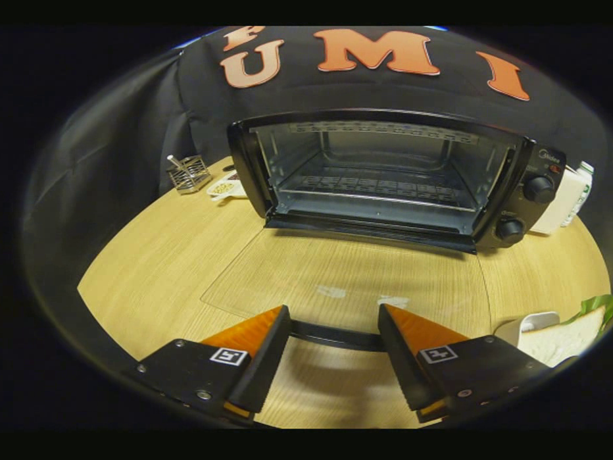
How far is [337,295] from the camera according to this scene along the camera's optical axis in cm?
22.9

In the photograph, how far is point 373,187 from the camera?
0.332m

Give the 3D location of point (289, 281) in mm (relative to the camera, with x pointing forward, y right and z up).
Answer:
(254, -22, -72)

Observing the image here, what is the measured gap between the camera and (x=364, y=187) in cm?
33.6

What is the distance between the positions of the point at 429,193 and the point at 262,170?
25.2 cm

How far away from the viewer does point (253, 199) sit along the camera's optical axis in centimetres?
30.8

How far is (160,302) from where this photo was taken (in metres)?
0.271

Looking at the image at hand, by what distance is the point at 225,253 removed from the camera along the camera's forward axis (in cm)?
31.3

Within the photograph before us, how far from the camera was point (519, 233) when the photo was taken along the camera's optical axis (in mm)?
140

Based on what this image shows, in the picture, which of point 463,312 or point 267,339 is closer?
point 267,339

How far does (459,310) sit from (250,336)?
213 mm

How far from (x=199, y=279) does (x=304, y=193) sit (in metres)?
0.215

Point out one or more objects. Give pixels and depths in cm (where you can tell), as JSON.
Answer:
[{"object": "carton", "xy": [562, 198]}, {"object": "tabletop", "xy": [158, 267], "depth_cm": 32.5}, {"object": "door handle", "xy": [335, 335]}, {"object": "wire basket", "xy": [189, 173]}, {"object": "toaster oven", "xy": [394, 178], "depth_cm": 34.4}]

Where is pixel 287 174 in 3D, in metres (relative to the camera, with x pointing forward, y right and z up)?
(0.311, -0.030, 0.094)

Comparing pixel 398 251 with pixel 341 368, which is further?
pixel 398 251

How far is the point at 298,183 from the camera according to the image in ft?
1.145

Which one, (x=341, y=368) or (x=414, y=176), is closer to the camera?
(x=341, y=368)

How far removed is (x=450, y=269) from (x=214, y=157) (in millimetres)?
1128
